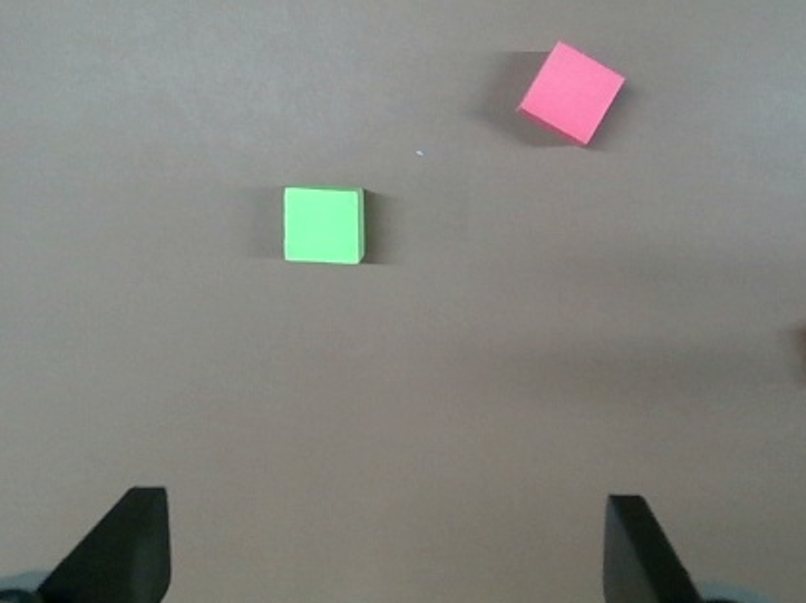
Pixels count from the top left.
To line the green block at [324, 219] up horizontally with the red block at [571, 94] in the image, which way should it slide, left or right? Right
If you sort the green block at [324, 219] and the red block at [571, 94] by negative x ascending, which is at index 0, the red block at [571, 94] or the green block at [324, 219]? The red block
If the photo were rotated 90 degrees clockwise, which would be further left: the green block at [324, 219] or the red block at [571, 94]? The green block
